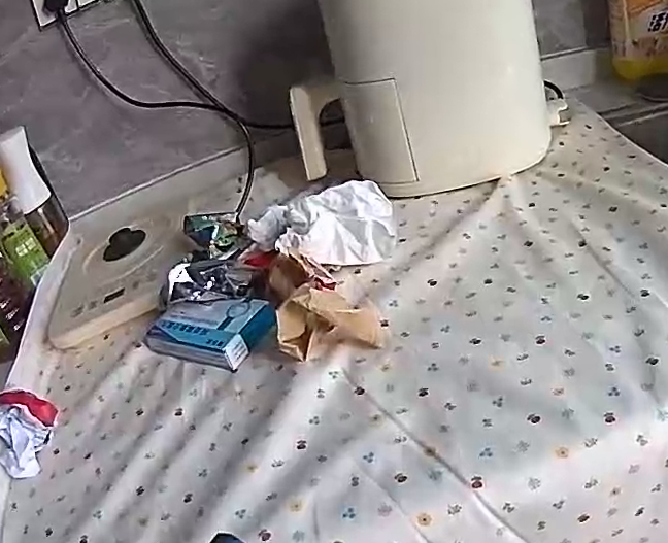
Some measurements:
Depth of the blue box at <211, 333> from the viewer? 20.4in
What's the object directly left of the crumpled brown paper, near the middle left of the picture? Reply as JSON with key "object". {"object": "blue box"}
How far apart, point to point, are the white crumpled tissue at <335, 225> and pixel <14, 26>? 20.6in
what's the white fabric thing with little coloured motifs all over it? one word Tablecloth
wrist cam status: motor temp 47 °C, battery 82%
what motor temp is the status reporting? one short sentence The motor temp is 47 °C.
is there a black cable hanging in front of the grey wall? Yes, there is.
